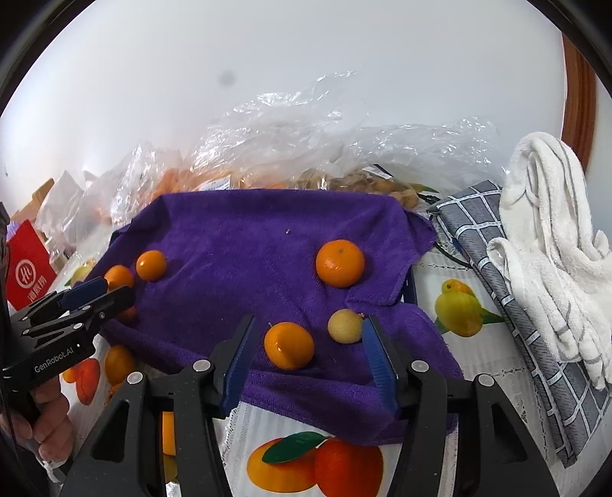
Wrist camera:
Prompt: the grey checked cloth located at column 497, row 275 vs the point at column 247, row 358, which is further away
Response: The grey checked cloth located at column 497, row 275.

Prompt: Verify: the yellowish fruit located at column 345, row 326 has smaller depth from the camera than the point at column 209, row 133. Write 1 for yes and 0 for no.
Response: 1

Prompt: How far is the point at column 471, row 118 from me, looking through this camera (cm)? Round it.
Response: 21cm.

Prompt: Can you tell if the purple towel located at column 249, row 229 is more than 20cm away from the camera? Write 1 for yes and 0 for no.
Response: 1

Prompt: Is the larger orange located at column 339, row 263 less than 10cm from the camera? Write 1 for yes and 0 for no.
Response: 0

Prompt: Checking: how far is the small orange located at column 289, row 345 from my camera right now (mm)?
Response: 137mm.

